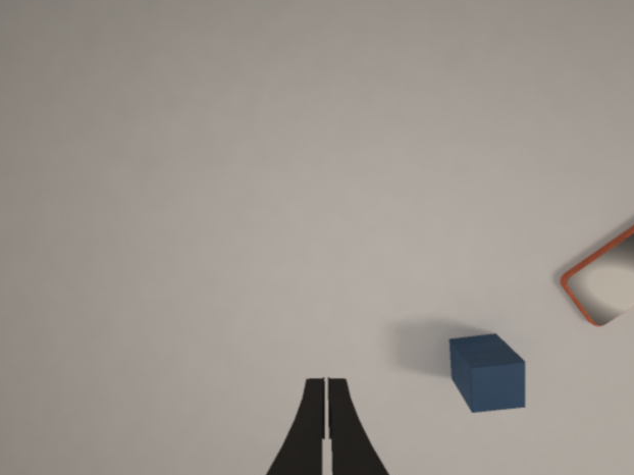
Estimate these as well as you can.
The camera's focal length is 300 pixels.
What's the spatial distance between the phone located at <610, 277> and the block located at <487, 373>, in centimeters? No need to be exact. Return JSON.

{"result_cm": 16}

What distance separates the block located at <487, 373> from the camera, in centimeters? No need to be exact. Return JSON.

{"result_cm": 27}

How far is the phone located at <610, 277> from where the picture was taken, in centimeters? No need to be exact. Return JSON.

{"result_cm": 29}

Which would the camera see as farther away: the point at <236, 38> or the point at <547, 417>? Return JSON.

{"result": "point at <547, 417>"}

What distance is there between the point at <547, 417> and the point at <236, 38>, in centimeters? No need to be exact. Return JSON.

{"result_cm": 51}

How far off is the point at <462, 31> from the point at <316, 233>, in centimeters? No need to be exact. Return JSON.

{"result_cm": 22}

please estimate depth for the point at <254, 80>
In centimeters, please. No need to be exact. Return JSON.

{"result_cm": 27}

